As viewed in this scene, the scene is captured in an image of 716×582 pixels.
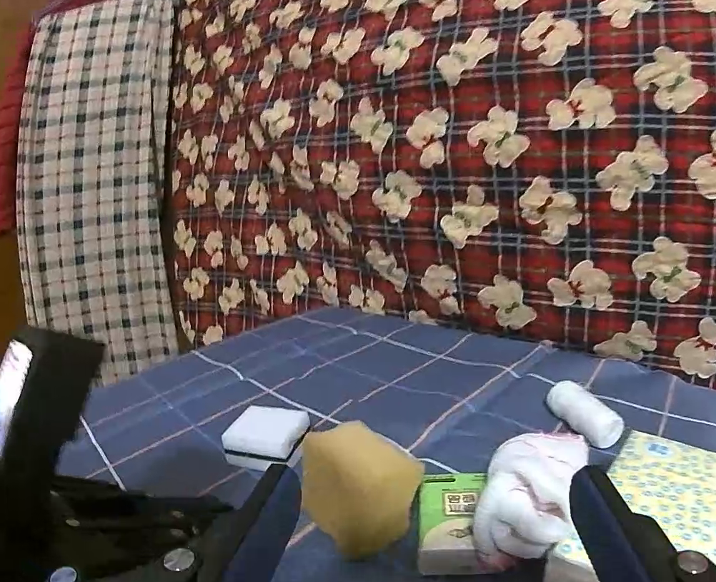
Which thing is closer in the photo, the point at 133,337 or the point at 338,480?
the point at 338,480

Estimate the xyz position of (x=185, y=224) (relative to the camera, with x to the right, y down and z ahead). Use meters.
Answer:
(-0.405, -0.163, 0.966)

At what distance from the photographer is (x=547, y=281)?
0.477 meters

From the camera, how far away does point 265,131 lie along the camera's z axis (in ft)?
2.354

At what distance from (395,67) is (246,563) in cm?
58.5

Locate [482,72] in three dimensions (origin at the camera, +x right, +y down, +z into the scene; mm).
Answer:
(134, -263, 459)

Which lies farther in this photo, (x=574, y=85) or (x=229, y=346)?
(x=229, y=346)

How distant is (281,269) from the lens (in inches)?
32.73

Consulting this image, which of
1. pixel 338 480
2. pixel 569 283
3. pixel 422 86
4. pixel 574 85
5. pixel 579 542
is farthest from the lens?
pixel 422 86

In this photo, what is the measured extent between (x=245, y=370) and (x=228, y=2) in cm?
77.3

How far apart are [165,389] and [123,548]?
1.130ft

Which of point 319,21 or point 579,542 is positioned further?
point 319,21

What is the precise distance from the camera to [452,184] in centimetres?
52.4

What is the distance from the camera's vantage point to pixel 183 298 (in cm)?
99.1

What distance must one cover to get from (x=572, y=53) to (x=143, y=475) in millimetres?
574

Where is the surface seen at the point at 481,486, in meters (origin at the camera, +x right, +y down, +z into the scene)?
(0.072, 0.116, 0.236)

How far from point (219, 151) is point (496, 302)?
0.666 meters

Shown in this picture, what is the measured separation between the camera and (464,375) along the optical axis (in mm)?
447

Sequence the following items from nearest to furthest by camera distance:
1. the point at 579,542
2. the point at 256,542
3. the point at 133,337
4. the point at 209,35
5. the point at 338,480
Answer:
the point at 256,542
the point at 579,542
the point at 338,480
the point at 209,35
the point at 133,337

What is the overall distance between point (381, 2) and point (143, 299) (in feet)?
2.637

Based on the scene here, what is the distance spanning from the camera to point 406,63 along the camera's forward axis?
1.720 ft

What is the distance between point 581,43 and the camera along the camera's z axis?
1.244 feet

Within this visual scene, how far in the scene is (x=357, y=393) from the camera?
42.6cm
